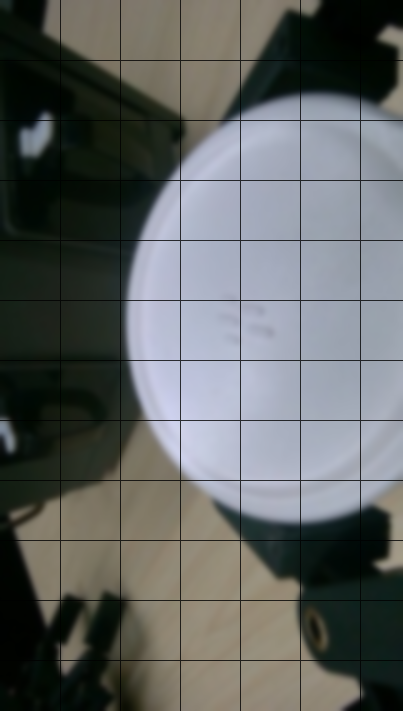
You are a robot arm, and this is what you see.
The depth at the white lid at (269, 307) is 2.6 inches.
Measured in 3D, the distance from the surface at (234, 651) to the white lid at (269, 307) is 10.0 inches.
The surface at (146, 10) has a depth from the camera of 10.9 inches.
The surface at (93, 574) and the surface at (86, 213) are 13.8 inches apart.
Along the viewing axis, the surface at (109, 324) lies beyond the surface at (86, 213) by 1.1 inches.
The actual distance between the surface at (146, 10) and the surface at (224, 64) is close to 4.5 inches.
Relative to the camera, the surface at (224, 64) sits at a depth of 8.8 inches.
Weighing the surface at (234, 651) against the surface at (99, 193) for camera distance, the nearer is the surface at (99, 193).
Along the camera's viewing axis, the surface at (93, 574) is 14.4 inches out.
